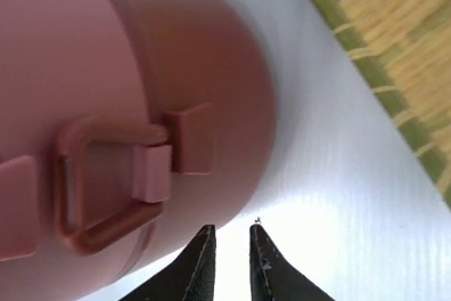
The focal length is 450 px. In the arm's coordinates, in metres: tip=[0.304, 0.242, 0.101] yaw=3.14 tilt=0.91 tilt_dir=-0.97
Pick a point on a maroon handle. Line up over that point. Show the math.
Maroon handle: at (85, 241)
Where the gripper would land: (334, 190)
Offset right in the image ≈ -0.018 m
Offset up in the image ≈ 0.005 m, ignoring height (the point only appears below the landing spot because of the viewpoint)
Image right, in the arm's axes = (cos(yaw), sin(yaw)) = (cos(3.14), sin(3.14)) = (-1.000, 0.002)
Image up, in the arm's axes = (-sin(yaw), cos(yaw)) = (-0.002, -1.000)
Move = offset right * image right + offset up * image up = -0.018 * (-1.000, 0.002) + 0.005 * (-0.002, -1.000) = (0.018, -0.005) m
Target = tip + move = (0.304, 0.242) + (0.018, -0.005) = (0.322, 0.237) m
Length of the move = sqrt(0.018^2 + (-0.005)^2) = 0.019 m
Lined up already (within 0.02 m)? 0.019 < 0.02, so yes
